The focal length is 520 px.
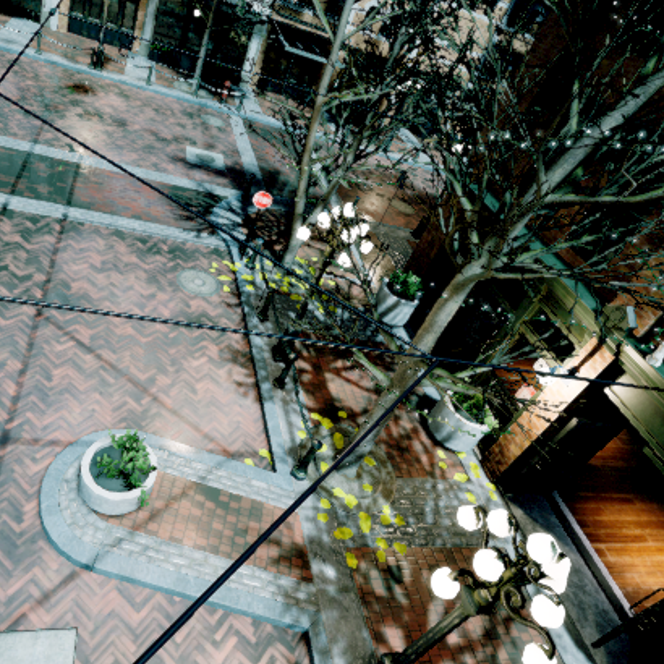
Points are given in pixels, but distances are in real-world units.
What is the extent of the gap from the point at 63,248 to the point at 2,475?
5735 millimetres

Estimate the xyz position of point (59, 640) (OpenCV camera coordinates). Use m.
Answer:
(-3.15, 3.52, 5.85)

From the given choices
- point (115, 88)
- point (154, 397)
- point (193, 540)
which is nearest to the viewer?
point (193, 540)

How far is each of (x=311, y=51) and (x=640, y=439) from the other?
935 inches

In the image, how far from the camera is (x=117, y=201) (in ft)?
43.0

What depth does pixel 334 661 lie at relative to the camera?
22.8 feet

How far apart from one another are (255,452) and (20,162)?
1024 centimetres

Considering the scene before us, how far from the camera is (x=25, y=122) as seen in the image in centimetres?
1436

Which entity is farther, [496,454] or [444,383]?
[496,454]

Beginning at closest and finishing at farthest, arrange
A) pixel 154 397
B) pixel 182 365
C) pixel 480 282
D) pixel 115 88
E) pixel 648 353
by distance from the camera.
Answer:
pixel 648 353 → pixel 154 397 → pixel 182 365 → pixel 480 282 → pixel 115 88

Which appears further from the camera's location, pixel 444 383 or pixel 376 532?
pixel 376 532

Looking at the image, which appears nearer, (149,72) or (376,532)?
(376,532)

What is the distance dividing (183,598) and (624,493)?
9.70m

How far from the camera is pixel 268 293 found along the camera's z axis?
11.2 m

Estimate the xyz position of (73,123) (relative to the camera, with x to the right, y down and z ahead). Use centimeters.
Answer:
(-840, -676, 1550)

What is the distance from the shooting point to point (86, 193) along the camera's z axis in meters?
12.8

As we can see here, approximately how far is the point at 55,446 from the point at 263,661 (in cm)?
412

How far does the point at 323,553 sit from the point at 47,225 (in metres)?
9.20

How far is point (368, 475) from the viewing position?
9.50 meters

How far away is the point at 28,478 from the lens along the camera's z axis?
22.9ft

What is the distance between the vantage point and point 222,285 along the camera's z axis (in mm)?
12206

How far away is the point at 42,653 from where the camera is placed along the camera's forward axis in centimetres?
569

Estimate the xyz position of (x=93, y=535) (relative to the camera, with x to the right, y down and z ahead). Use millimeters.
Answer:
(-3181, 2673, 6699)
